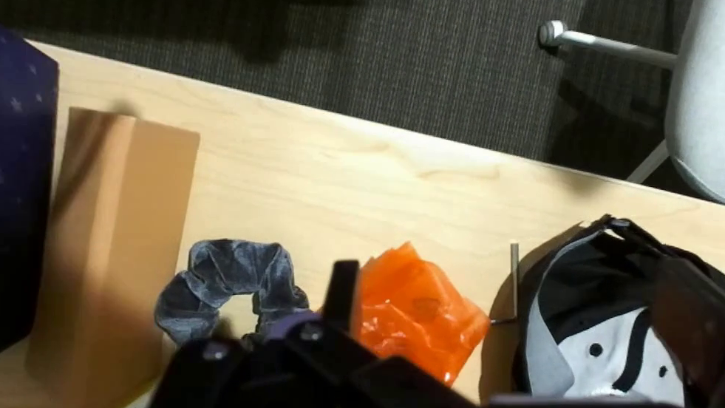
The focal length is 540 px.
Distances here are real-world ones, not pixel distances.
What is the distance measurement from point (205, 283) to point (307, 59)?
851 millimetres

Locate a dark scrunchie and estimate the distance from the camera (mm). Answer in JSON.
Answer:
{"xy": [227, 290], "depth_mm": 343}

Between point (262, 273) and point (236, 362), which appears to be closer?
point (236, 362)

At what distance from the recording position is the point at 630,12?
1175 millimetres

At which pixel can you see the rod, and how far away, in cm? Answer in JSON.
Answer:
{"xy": [514, 279], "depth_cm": 38.2}

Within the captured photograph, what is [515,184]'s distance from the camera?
14.89 inches

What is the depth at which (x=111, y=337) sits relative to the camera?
1.006 ft

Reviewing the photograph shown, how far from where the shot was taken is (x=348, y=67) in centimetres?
112.5

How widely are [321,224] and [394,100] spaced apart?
807mm

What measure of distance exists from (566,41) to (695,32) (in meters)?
0.37

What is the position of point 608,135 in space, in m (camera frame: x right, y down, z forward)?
(0.552, -0.154, 1.182)

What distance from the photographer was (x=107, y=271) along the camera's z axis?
29.6 cm

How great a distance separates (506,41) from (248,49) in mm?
533

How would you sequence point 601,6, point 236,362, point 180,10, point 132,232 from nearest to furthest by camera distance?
1. point 236,362
2. point 132,232
3. point 180,10
4. point 601,6

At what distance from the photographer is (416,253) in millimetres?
356

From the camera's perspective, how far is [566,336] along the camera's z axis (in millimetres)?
358

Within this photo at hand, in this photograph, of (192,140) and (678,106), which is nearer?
(192,140)

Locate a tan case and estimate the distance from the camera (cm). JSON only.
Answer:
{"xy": [117, 241], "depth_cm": 29.9}

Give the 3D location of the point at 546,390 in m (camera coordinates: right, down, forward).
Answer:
(0.118, 0.120, 0.334)

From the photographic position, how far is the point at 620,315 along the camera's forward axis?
387mm
